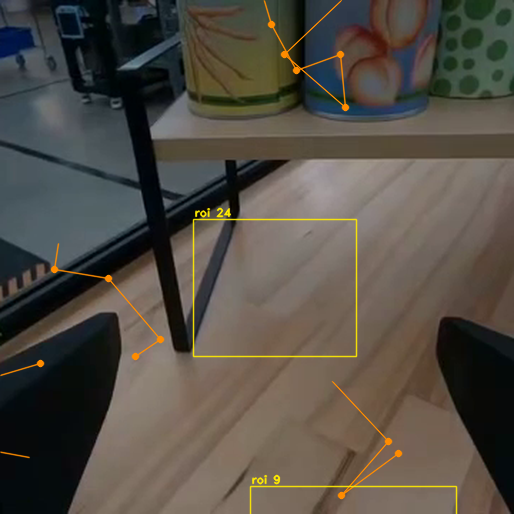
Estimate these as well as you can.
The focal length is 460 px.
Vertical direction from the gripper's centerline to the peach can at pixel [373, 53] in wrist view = up
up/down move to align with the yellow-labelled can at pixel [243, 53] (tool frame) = 7.4 centimeters up
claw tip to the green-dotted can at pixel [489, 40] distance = 20.8 centimeters
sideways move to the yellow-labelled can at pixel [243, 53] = 1.2 centimeters left
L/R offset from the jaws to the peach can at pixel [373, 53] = 4.7 centimeters right
